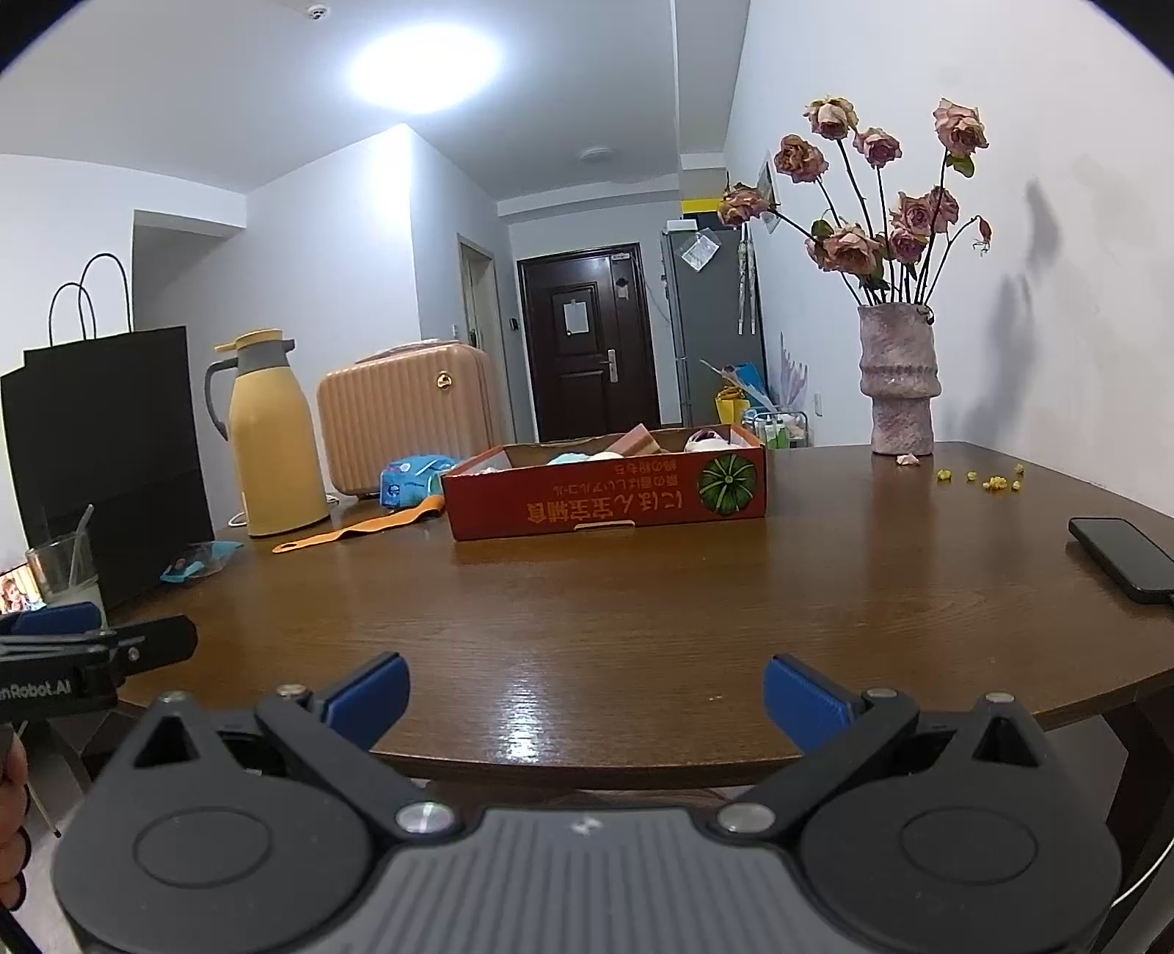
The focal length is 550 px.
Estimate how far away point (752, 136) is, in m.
2.16
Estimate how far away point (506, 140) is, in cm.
307.4
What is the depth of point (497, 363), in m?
4.32
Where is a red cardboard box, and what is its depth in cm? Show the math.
Position in the image: (523, 498)
Endpoints: (444, 494), (765, 468)
Size in pixels = √((765 − 444)² + (494 − 468)²) = 322 px
Real size ≈ 32.4 cm
Depth = focal length × real size ÷ size in pixels = 550 × 32.4 ÷ 322 = 55.3 cm
